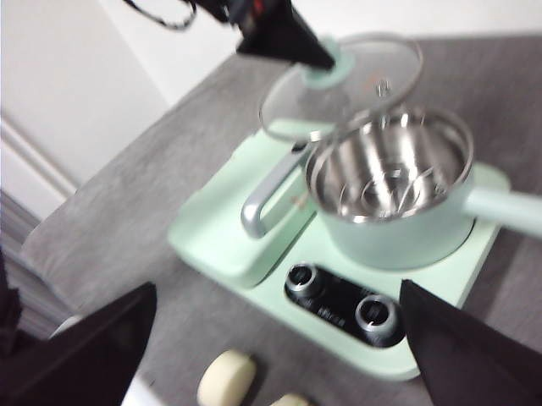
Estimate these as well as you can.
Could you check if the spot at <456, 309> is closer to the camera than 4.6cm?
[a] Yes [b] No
b
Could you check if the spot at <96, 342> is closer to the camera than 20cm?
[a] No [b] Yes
b
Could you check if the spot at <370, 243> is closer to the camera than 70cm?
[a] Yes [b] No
a
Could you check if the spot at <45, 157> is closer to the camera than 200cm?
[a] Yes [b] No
a
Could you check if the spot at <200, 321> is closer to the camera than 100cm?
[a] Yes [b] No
a
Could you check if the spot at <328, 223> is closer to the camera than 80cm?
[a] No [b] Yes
b
